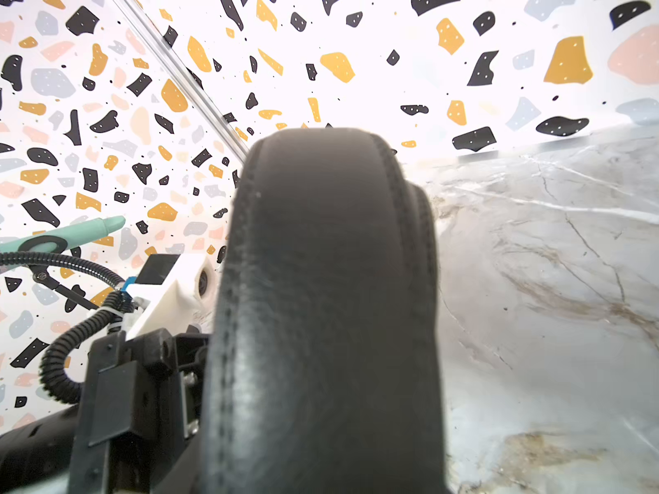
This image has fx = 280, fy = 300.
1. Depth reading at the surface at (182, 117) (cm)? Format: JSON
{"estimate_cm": 62.2}
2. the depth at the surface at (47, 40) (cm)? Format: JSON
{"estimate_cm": 44.6}
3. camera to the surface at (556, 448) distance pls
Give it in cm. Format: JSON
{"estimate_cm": 21.3}
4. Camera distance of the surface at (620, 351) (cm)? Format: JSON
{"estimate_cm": 22.9}
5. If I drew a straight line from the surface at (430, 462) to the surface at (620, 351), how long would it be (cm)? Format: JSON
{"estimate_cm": 27.8}
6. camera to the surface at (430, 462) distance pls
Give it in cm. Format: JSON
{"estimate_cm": 4.1}
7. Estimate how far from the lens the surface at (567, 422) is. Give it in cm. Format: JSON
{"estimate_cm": 21.9}
